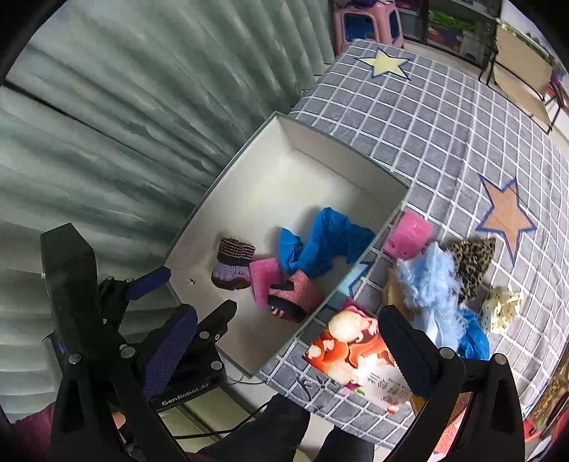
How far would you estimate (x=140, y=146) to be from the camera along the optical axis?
1.512 feet

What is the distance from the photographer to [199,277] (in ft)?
1.145

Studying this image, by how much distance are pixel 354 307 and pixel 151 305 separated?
859 mm

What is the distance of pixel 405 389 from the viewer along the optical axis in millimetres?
188

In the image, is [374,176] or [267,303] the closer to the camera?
[374,176]

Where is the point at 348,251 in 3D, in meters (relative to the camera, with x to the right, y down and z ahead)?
(0.077, 0.010, 0.266)

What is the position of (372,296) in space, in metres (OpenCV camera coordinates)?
(0.119, 0.074, 0.280)

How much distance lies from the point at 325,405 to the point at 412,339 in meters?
0.278

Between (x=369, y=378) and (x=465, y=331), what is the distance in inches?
4.85

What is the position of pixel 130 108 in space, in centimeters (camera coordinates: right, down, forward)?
(-40.5, -34.8, 38.0)

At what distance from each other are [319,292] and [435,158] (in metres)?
0.281

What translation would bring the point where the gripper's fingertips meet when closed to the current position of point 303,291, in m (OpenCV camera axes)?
(0.019, 0.022, 0.127)

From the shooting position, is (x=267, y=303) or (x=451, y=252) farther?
(x=267, y=303)

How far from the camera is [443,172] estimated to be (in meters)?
0.266

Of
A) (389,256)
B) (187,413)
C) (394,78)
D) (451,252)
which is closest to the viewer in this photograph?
(451,252)

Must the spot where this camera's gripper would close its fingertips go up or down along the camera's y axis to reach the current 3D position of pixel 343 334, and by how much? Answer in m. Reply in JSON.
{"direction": "down", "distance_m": 0.067}

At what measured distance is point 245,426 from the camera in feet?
1.053

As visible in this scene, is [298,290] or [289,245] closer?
[298,290]

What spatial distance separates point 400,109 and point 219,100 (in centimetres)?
58.6

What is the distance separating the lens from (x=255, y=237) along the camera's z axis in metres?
0.344

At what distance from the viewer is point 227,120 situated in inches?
25.86

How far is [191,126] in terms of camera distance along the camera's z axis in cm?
57.8

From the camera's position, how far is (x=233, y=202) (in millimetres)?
325

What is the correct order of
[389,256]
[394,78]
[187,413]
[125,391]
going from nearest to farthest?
[125,391] < [389,256] < [394,78] < [187,413]

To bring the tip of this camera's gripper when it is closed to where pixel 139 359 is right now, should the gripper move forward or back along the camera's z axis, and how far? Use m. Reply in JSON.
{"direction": "back", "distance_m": 0.068}

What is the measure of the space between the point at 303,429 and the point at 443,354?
1.668 ft

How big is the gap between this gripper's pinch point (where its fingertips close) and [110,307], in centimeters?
14.7
